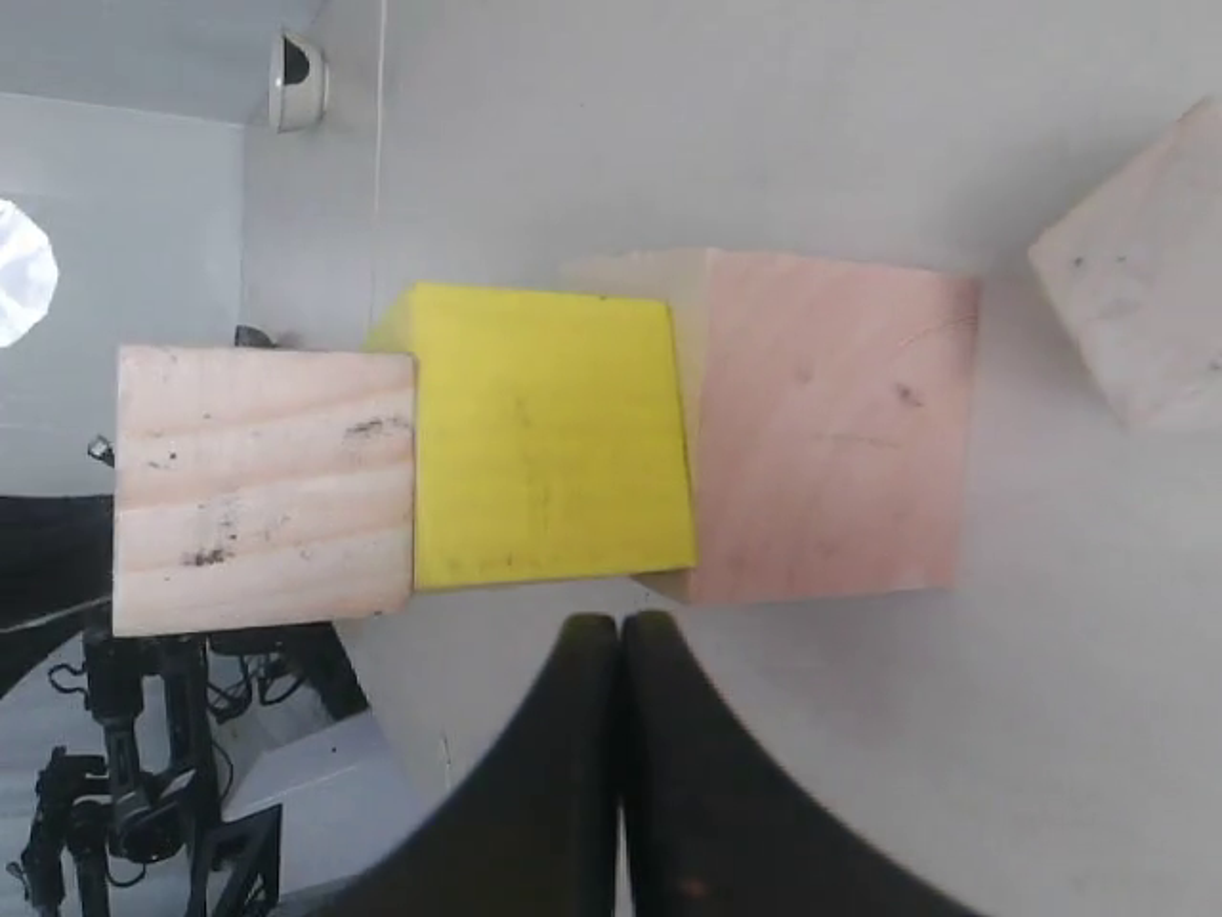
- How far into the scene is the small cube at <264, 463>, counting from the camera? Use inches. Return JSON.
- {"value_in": 6.9}
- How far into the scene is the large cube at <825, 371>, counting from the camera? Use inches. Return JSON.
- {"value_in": 8.5}
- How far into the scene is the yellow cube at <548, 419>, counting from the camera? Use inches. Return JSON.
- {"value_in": 7.6}
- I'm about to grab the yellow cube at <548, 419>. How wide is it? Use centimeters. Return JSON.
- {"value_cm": 5.8}
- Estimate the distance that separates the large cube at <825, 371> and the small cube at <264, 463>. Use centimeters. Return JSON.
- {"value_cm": 12.2}
